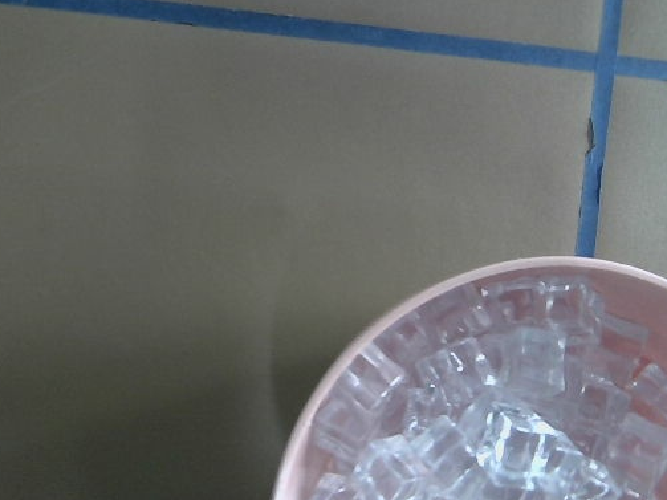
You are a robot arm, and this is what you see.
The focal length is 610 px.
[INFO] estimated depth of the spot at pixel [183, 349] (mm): 310
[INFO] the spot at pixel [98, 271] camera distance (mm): 304
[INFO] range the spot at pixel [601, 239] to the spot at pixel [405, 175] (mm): 109
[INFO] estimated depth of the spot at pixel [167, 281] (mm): 306
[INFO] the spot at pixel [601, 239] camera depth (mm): 319
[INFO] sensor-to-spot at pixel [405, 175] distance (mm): 310
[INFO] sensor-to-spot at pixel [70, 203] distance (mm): 301
